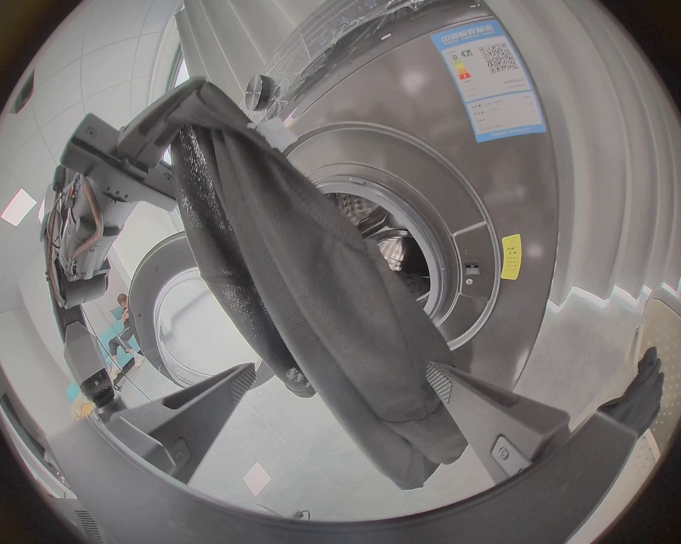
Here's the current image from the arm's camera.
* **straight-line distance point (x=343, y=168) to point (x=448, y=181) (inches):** 5.2
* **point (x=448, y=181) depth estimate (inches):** 6.1
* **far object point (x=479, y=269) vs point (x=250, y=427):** point (x=250, y=427)
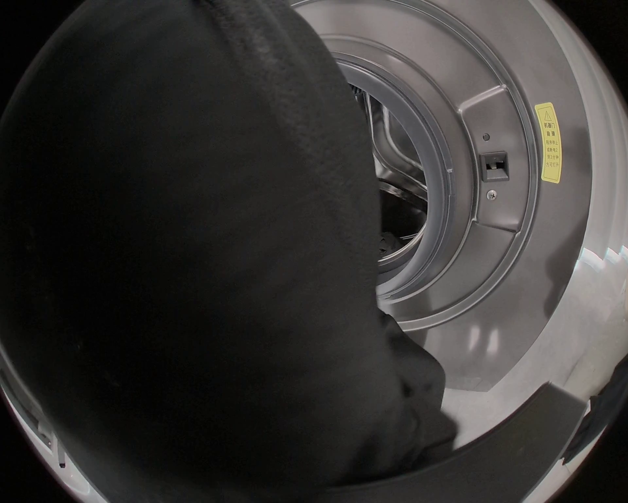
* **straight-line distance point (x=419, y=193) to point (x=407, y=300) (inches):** 11.4
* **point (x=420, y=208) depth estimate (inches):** 15.1
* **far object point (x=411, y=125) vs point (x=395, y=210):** point (x=395, y=210)
